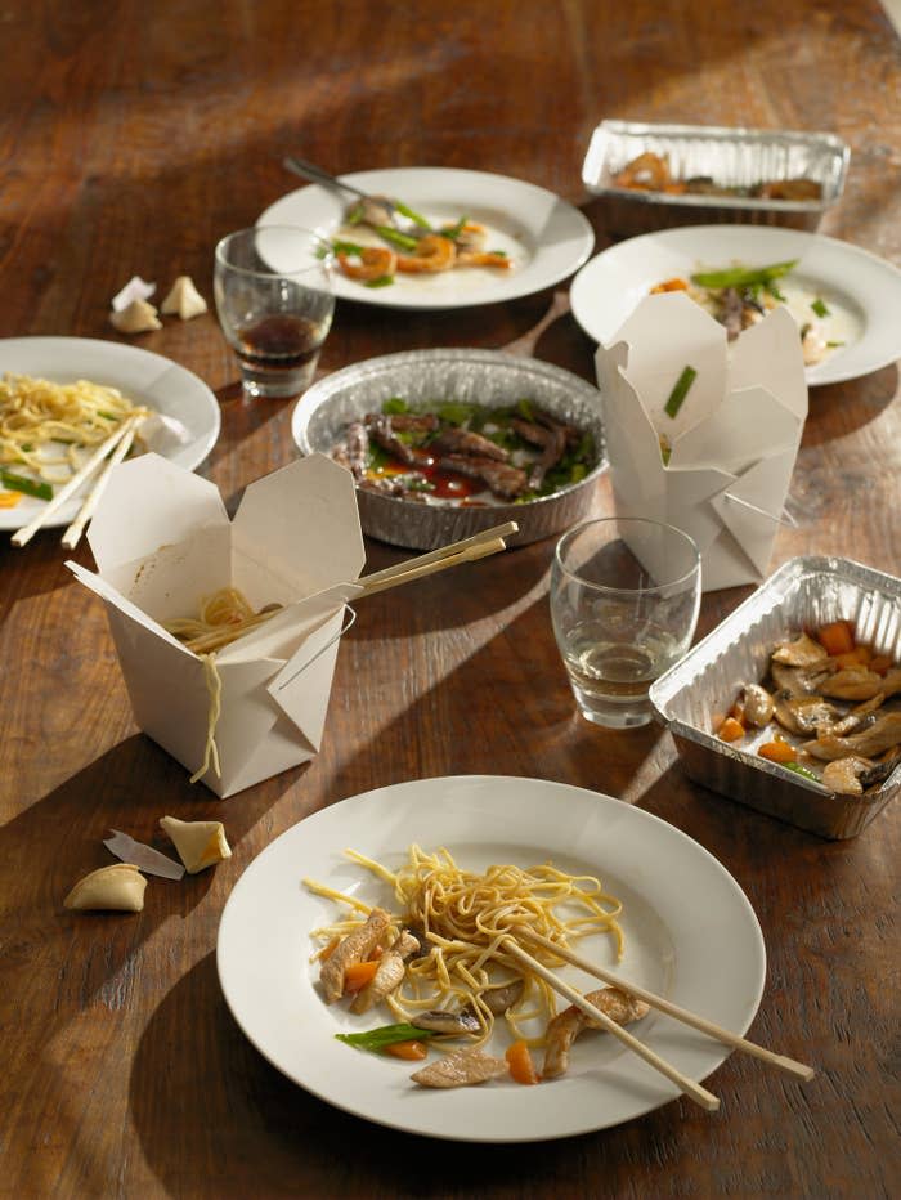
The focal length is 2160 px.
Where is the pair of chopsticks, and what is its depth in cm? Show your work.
Position in the image: (657, 1004)
Edges: (505, 943), (806, 1079)
Size in pixels = √((806 - 505)² + (1079 - 943)²) = 330 px
True size ≈ 15.3 cm
Depth = focal length × true size / size in pixels = 2160 × 15.3 / 330 = 100.1 cm
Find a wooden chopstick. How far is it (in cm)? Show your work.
Position in the image: (676, 1010)
Edges: (521, 932), (812, 1077)
Size in pixels = √((812 - 521)² + (1077 - 932)²) = 325 px
True size ≈ 15.0 cm
Depth = focal length × true size / size in pixels = 2160 × 15.0 / 325 = 99.7 cm
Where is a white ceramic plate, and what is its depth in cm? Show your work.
Position in the image: (488, 829)
Edges: (218, 949), (762, 953)
Size in pixels = √((762 - 218)² + (953 - 949)²) = 544 px
True size ≈ 26.8 cm
Depth = focal length × true size / size in pixels = 2160 × 26.8 / 544 = 106.4 cm
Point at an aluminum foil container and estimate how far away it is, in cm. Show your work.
Position in the image: (453, 385)
Edges: (294, 413), (605, 457)
Size in pixels = √((605 - 294)² + (457 - 413)²) = 314 px
True size ≈ 22.3 cm
Depth = focal length × true size / size in pixels = 2160 × 22.3 / 314 = 153.4 cm
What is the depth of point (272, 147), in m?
2.05
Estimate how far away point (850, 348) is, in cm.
167.0
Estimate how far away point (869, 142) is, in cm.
209.8
